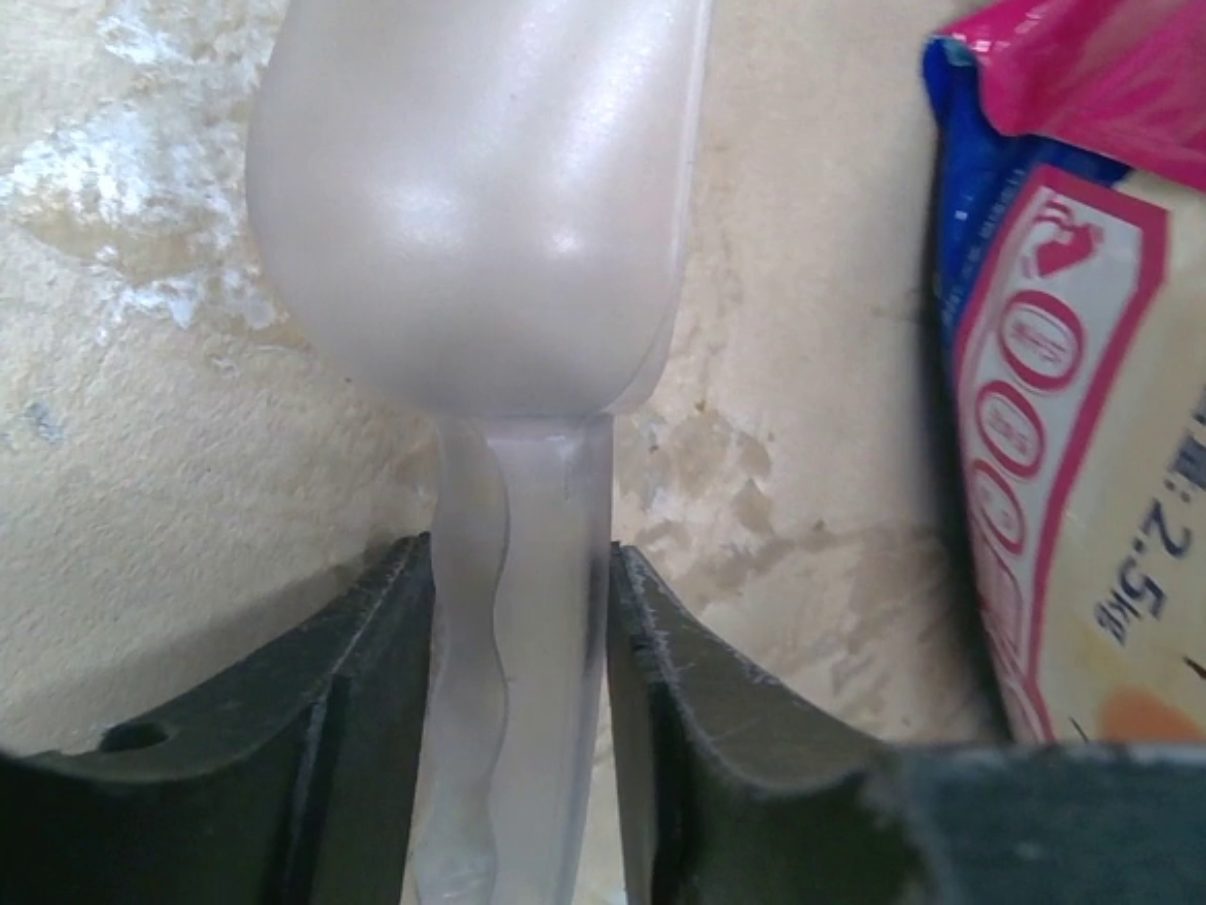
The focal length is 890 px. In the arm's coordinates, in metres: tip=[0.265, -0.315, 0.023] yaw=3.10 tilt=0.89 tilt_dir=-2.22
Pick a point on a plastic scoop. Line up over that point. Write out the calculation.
Plastic scoop: pixel (475, 141)
Going straight down, the gripper lands at: (489, 549)
Offset right in the image: about -0.009 m
Offset up in the image: about 0.067 m
Image right, in the arm's axes = (cos(yaw), sin(yaw)) = (cos(3.10), sin(3.10)) = (-0.999, 0.042)
Image up, in the arm's axes = (-sin(yaw), cos(yaw)) = (-0.042, -0.999)
Move = offset right * image right + offset up * image up = -0.009 * (-0.999, 0.042) + 0.067 * (-0.042, -0.999) = (0.006, -0.067) m
Goal = tip + move = (0.265, -0.315) + (0.006, -0.067) = (0.271, -0.382) m
Length of the move = sqrt(0.006^2 + (-0.067)^2) = 0.067 m
Lined up to begin with (within 0.02 m)? 0.067 >= 0.02, so no
